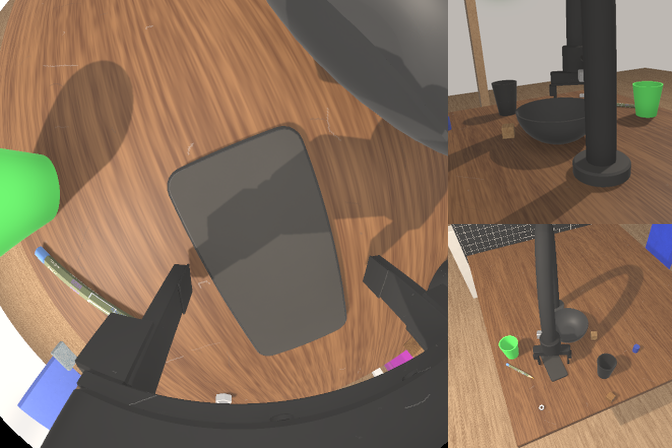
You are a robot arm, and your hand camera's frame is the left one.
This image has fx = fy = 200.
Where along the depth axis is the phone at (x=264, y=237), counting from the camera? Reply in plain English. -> The phone at (x=264, y=237) is at a depth of 0.095 meters.
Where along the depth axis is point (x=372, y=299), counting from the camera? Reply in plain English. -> Point (x=372, y=299) is at a depth of 0.117 meters.
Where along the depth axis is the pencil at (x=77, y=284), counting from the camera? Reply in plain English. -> The pencil at (x=77, y=284) is at a depth of 0.116 meters.
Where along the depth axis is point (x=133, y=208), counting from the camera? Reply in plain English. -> Point (x=133, y=208) is at a depth of 0.102 meters.
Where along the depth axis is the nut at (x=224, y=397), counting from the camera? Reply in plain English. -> The nut at (x=224, y=397) is at a depth of 0.155 meters.
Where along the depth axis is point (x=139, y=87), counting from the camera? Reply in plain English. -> Point (x=139, y=87) is at a depth of 0.082 meters.
